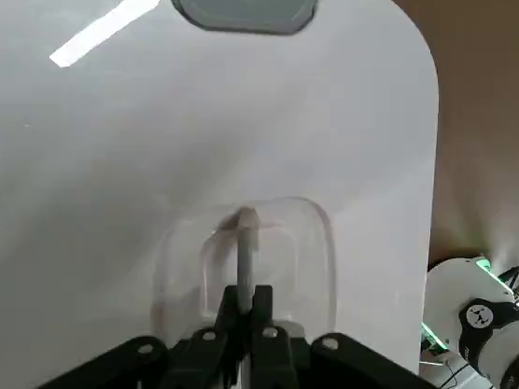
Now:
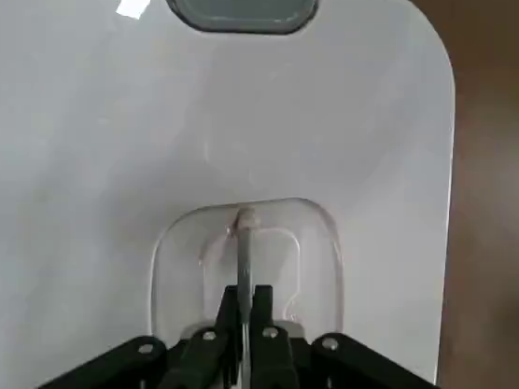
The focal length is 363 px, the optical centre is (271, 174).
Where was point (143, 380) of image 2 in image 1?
on the gripper
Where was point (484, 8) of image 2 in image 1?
hidden
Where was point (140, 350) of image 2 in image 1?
on the gripper
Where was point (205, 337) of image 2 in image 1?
on the gripper
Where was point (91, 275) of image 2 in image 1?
out of view
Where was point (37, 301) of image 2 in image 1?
out of view
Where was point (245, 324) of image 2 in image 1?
moved
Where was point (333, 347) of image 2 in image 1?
on the gripper
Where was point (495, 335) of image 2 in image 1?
out of view
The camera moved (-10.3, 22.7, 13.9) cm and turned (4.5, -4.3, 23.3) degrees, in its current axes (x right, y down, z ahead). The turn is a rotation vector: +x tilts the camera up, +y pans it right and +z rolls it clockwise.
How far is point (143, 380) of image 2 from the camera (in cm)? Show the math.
Match in image 1: it moves with the camera, so can't triangulate
Depth by eye ≈ 9.6 cm
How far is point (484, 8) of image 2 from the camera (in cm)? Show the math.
Match in image 1: hidden, so can't triangulate
Depth by eye ≈ 37.1 cm
